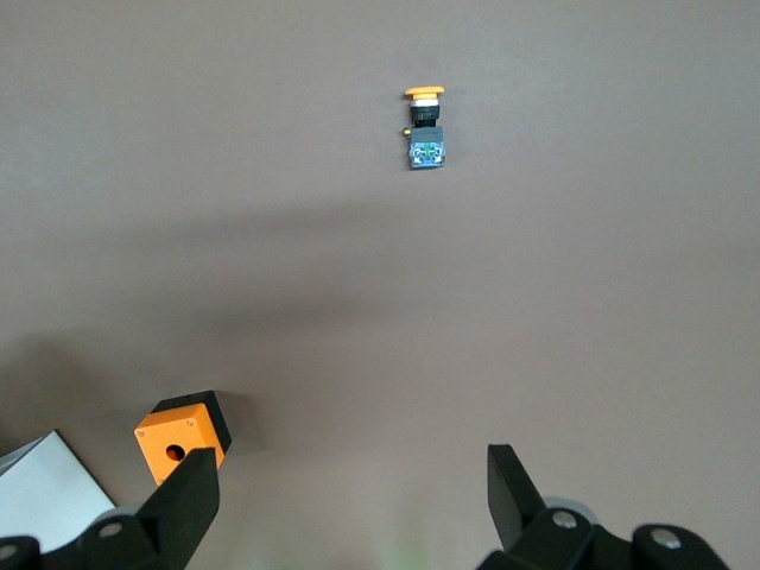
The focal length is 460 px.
Query: In a left-to-right scan of the image, is the orange box located at 181,438 met after or before the midpoint? Format: JSON
Result: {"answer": "before"}
Query: During a right-to-left gripper sweep in the camera's view, is the yellow-capped button located at 424,122 reached before or after the gripper's present spot? Format: JSON
Result: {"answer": "before"}
